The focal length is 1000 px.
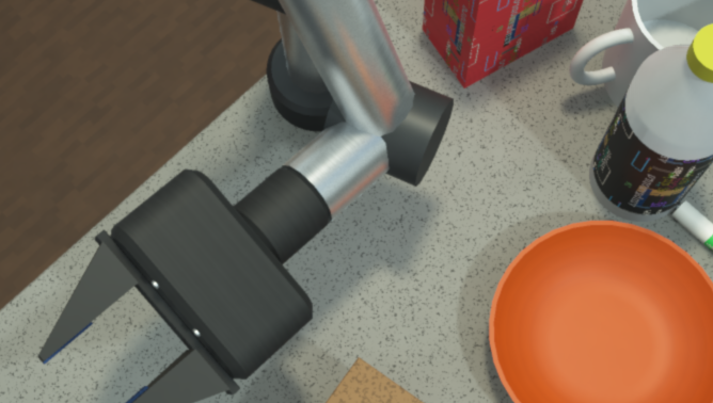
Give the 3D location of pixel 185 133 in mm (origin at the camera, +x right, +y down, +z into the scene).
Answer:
(-301, -119, 1759)

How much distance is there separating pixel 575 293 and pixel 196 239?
0.284m

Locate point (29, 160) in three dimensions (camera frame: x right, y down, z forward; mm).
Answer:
(-573, -72, 1748)

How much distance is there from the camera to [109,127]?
1.767 meters

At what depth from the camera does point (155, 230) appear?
531 mm

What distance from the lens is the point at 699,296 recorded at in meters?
0.668

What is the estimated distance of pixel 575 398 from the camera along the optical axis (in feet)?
2.179

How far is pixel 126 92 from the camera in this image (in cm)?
179.0

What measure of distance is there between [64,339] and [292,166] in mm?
158

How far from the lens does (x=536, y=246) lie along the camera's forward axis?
0.674 m

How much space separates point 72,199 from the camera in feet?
5.644

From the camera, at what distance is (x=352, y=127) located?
585 millimetres

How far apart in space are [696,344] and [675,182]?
111mm

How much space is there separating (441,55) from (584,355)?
0.805 feet

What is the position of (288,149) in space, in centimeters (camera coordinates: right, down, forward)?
(-5.0, -3.8, 73.5)

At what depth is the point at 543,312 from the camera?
0.685 m
